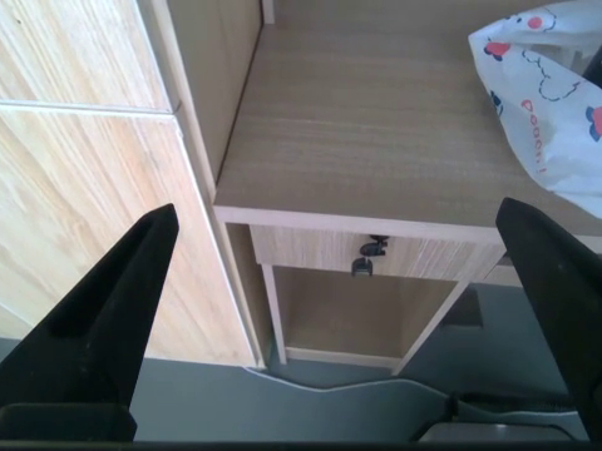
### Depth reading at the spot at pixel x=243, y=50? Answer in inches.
The depth of the spot at pixel x=243, y=50 is 19.6 inches.

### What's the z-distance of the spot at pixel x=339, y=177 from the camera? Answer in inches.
The spot at pixel x=339, y=177 sits 17.0 inches from the camera.

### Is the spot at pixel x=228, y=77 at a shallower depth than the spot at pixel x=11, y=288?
yes

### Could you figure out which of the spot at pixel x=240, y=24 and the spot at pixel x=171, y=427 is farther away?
Comparing the spot at pixel x=171, y=427 and the spot at pixel x=240, y=24, the more distant object is the spot at pixel x=171, y=427.

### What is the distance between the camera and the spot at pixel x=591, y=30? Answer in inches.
The depth at the spot at pixel x=591, y=30 is 18.0 inches.

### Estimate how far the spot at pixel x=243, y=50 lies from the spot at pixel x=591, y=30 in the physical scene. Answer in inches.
From the spot at pixel x=591, y=30 to the spot at pixel x=243, y=50 it is 15.3 inches.

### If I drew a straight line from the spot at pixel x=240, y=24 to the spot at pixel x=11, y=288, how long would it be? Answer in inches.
Going straight from the spot at pixel x=240, y=24 to the spot at pixel x=11, y=288 covers 22.8 inches.

